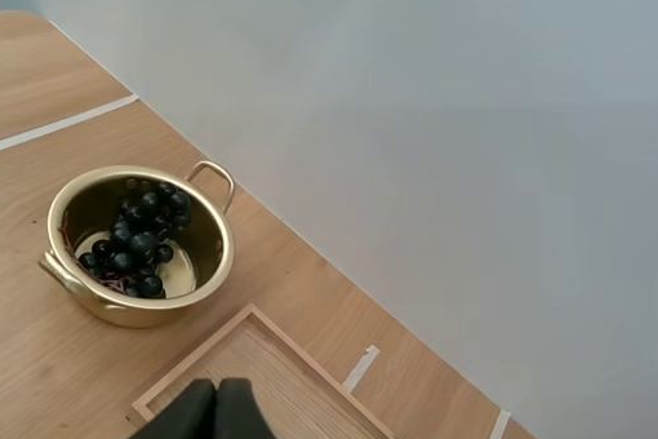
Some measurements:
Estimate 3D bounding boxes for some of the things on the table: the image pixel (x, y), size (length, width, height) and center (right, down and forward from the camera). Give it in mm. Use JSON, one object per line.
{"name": "gold metal pot", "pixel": [81, 213], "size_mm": [162, 161, 93], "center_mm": [-174, 25, 453]}

